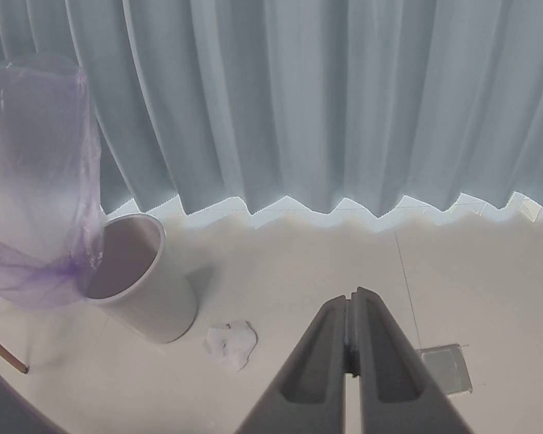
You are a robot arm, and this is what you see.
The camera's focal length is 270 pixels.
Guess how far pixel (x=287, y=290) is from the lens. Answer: Pixel (x=287, y=290) sits about 25.1 inches away.
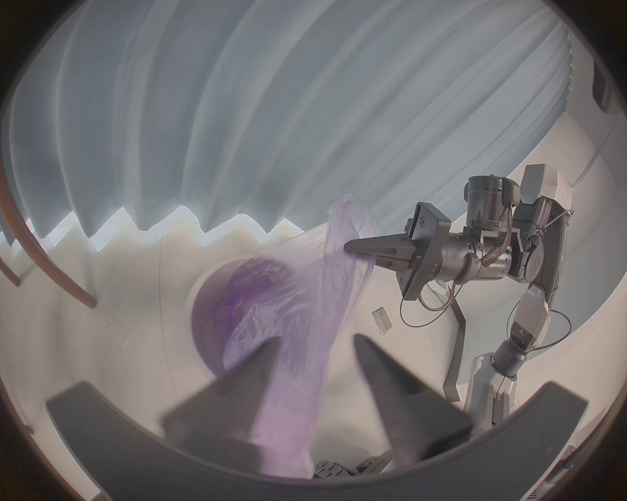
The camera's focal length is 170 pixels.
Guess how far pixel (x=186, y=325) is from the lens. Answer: Pixel (x=186, y=325) sits about 6.5 inches away.
